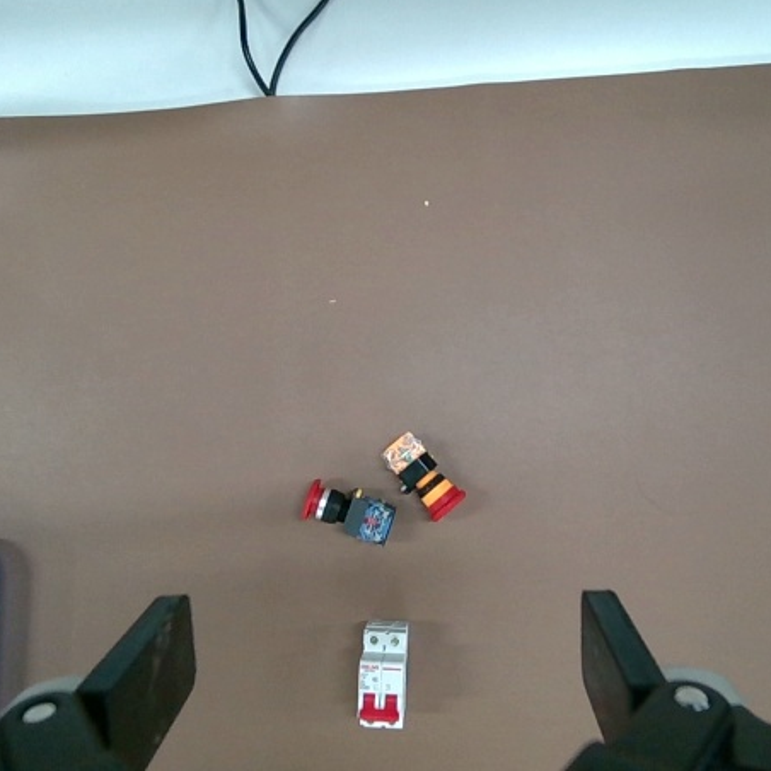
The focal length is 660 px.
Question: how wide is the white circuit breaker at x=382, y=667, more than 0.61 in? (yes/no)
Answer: yes

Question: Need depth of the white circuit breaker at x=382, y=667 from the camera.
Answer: 20.5 in

